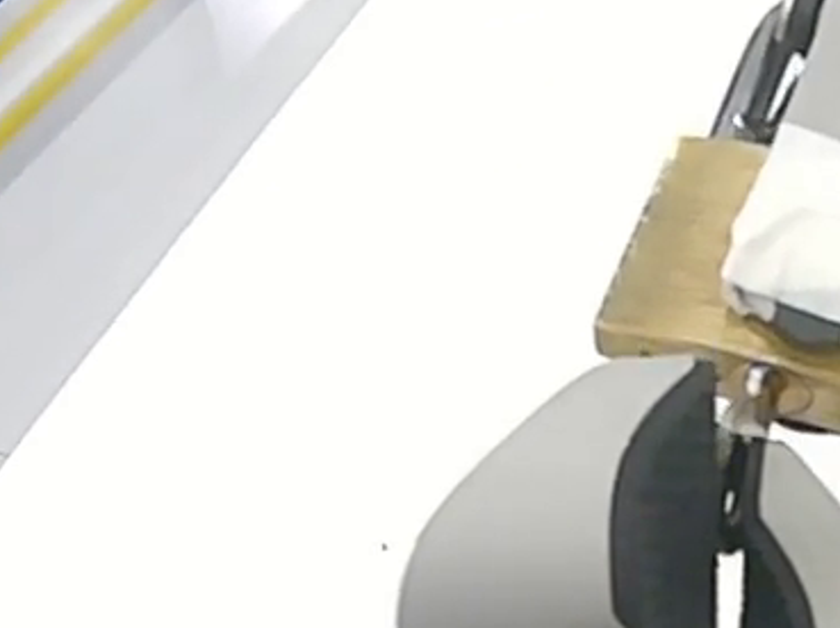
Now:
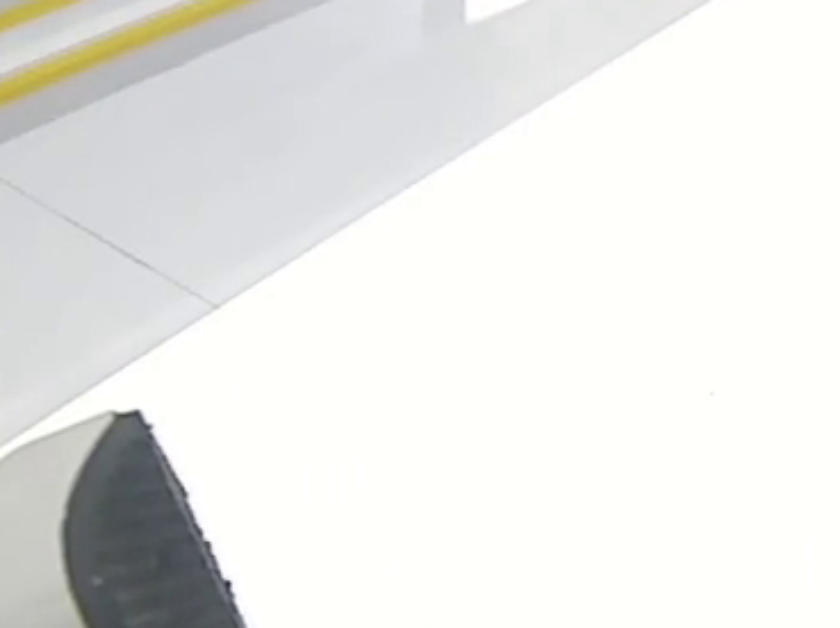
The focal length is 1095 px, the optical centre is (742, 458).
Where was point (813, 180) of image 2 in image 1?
[472, 235]
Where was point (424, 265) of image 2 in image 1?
[88, 495]
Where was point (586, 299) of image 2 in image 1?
[256, 476]
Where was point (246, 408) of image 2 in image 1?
out of view
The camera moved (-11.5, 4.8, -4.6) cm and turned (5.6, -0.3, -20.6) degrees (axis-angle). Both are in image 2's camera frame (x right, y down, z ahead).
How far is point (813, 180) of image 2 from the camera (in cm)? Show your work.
Match in image 1: (472, 235)
Lens distortion: small
Without the rotation = (472, 235) rotated by (-5.6, 0.3, 20.6) degrees = (558, 265)
Parallax in x = 558 - 813 = -255 px
Pixels from centre = 558 - 742 = -184 px
Depth = (focal length × move right - pixels from centre × move ahead) / parallax = (1095 × (-11.5) - (-184) × (-4.6)) / (-255) = (-12592.5 - 846.4) / (-255) = -13438.9 / (-255) = 52.7 cm
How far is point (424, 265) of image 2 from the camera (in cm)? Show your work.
Match in image 1: (88, 495)
Lens distortion: too large to triangulate
Estimated depth ≈ 47.6 cm
